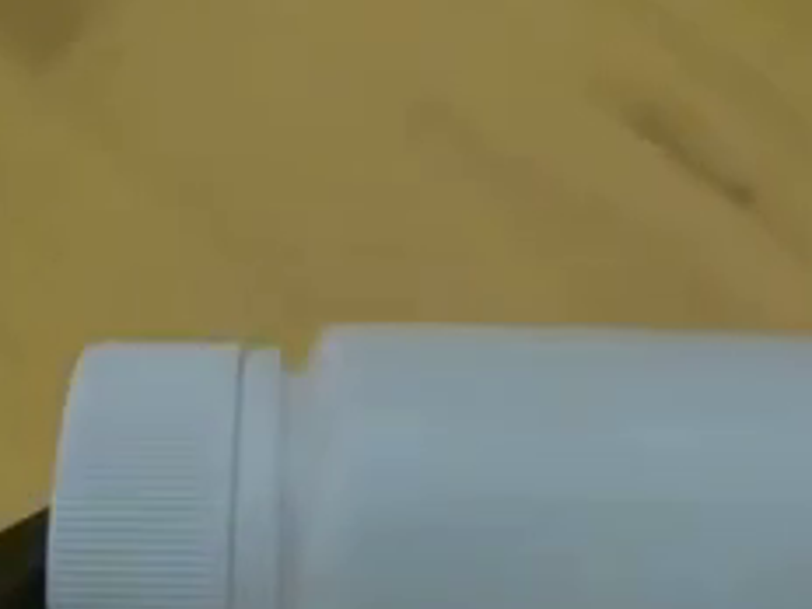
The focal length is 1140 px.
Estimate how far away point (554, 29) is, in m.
0.226
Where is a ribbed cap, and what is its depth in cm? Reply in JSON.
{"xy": [148, 425], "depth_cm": 9.0}
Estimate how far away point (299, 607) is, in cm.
8.7
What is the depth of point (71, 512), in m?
0.087
